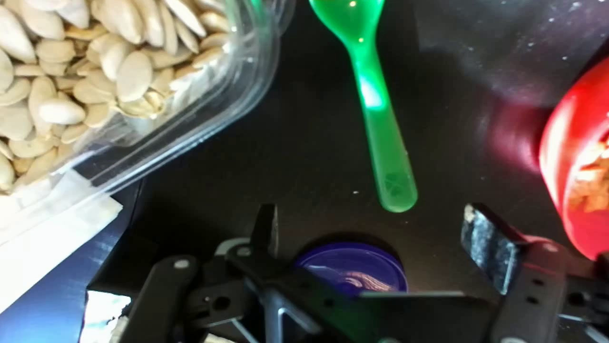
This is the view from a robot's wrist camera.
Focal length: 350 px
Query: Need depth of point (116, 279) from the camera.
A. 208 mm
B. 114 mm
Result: A.
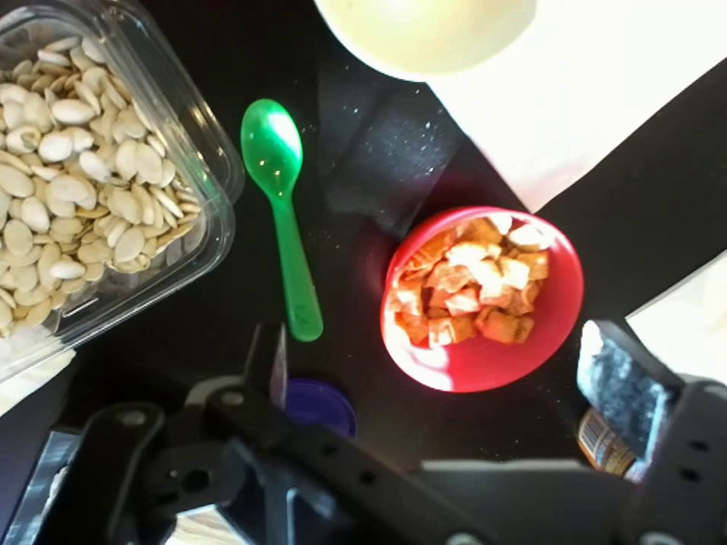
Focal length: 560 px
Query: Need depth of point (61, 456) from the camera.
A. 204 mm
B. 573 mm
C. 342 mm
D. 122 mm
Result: C.
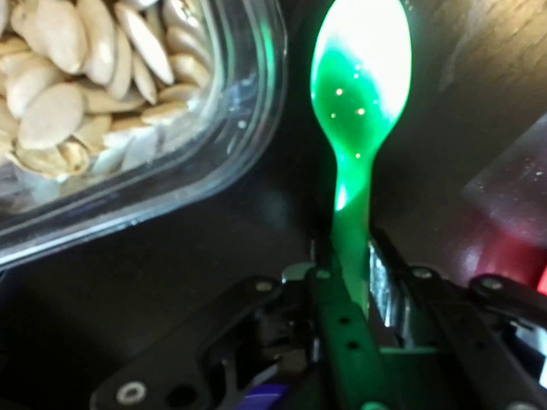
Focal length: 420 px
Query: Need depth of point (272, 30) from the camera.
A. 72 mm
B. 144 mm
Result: B.
